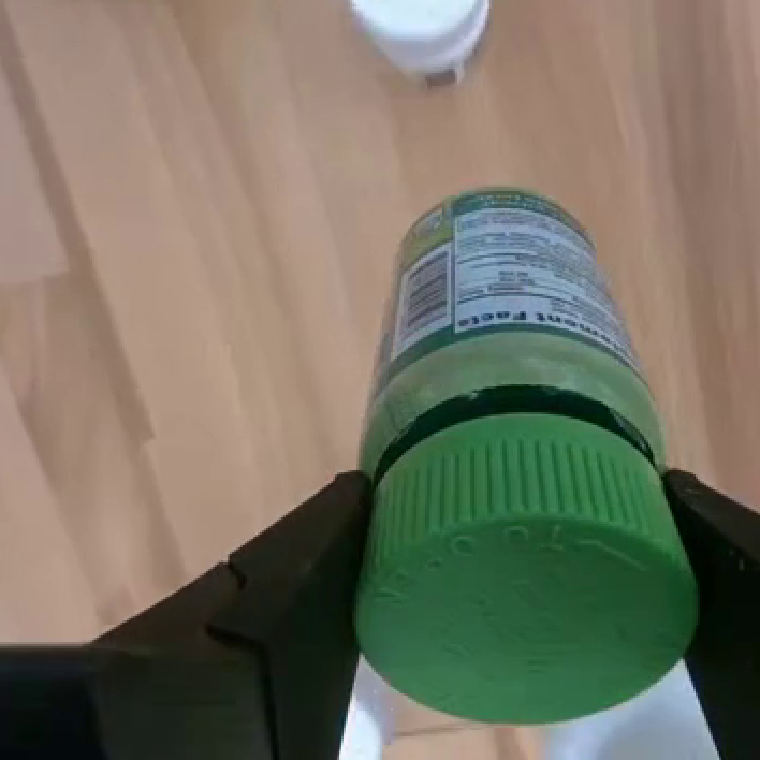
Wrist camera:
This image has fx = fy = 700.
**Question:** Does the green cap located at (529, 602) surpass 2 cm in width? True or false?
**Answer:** True

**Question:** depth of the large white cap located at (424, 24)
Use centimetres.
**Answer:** 16.1 cm

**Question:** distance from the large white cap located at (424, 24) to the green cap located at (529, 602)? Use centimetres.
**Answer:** 13.5 cm

